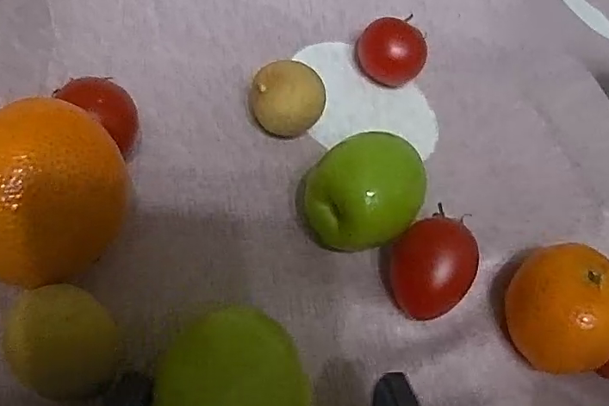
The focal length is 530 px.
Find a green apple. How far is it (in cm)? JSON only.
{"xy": [364, 190], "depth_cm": 14.7}
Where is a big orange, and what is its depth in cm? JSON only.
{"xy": [39, 182], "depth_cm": 10.5}
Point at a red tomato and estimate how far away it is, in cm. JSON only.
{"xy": [393, 49], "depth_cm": 20.6}
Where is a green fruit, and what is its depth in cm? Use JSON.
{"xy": [230, 399], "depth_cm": 9.8}
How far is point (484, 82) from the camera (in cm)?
23.2
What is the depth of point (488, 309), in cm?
16.8
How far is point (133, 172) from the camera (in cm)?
16.0
